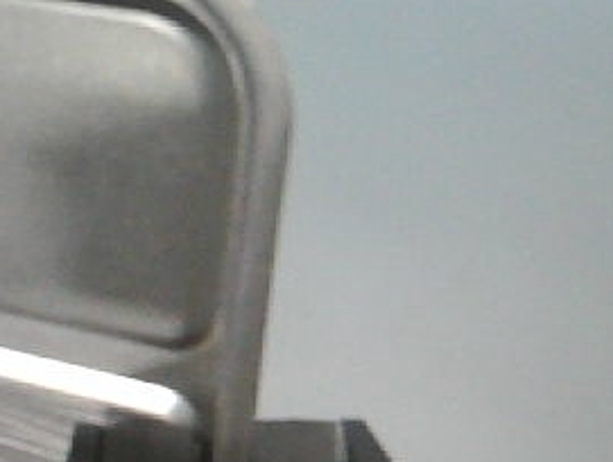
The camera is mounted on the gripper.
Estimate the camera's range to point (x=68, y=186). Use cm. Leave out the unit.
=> 12.5
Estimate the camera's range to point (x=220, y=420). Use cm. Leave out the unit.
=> 11.5
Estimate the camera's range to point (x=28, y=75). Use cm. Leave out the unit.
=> 12.2
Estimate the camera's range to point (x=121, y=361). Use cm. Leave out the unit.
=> 12.8
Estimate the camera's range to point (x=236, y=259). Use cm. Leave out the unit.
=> 12.0
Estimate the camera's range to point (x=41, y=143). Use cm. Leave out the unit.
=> 12.4
